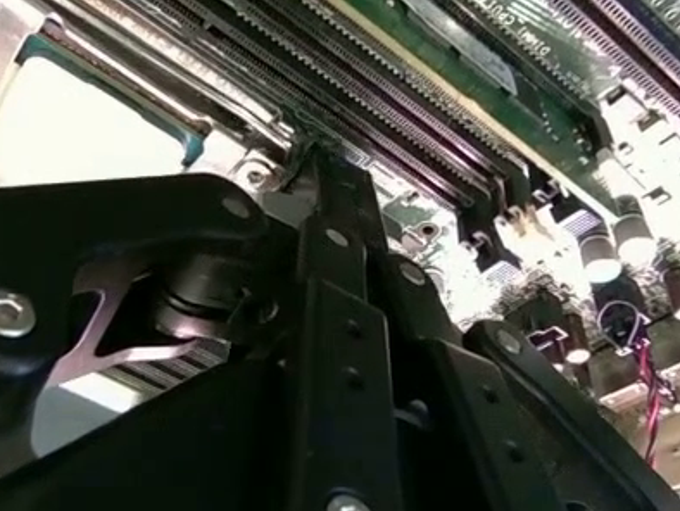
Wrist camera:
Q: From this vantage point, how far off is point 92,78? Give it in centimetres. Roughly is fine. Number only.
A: 14
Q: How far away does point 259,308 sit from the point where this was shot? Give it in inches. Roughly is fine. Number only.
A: 4
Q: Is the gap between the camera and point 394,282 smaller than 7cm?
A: No
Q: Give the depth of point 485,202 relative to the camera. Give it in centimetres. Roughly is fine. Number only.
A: 16
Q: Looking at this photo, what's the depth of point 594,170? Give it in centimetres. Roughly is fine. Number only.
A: 13
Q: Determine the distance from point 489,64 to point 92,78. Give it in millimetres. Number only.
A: 80
